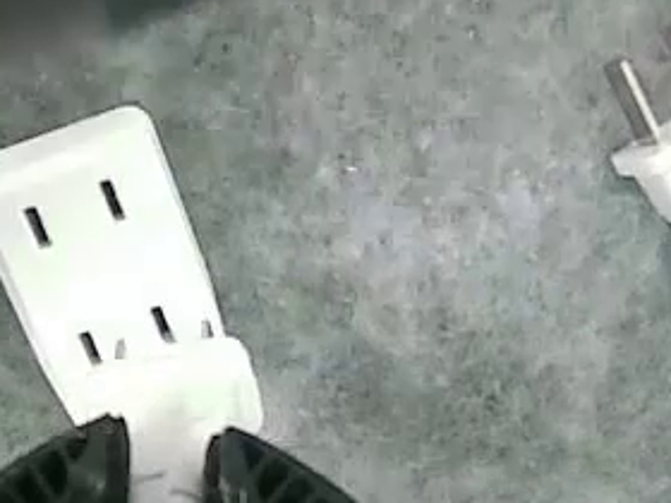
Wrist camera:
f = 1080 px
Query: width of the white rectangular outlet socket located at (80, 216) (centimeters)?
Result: 3.0 centimeters
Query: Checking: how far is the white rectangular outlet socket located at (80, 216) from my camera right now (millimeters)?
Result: 161 millimeters
